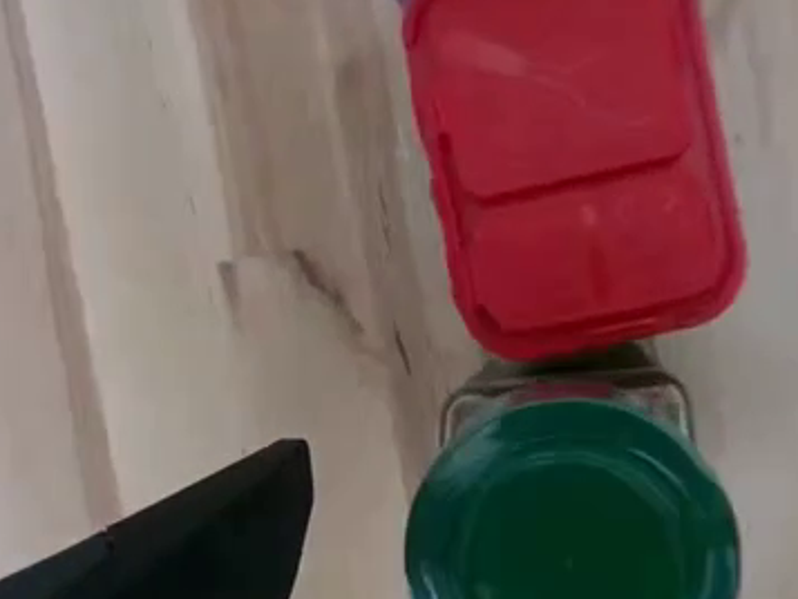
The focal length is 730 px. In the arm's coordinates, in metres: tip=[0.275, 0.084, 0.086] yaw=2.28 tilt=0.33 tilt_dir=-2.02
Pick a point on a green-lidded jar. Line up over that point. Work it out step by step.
Green-lidded jar: pixel (573, 555)
Going straight down, the gripper lands at: (573, 479)
Gap right in the picture ≈ 0.001 m
Gap up in the picture ≈ -0.006 m
Picture right, in the arm's axes = (cos(yaw), sin(yaw)) = (cos(2.28), sin(2.28)) = (-0.651, 0.759)
Picture up, in the arm's axes = (-sin(yaw), cos(yaw)) = (-0.759, -0.651)
Move = gap right × picture right + gap up × picture up = 0.001 × (-0.651, 0.759) + (-0.006) × (-0.759, -0.651) = (0.004, 0.005) m
Target = tip + move = (0.275, 0.084) + (0.004, 0.005) = (0.279, 0.089) m
Distance to move = √(0.004² + 0.005²) = 0.006 m
Lined up already (within 0.02 m)? 0.006 < 0.02, so yes
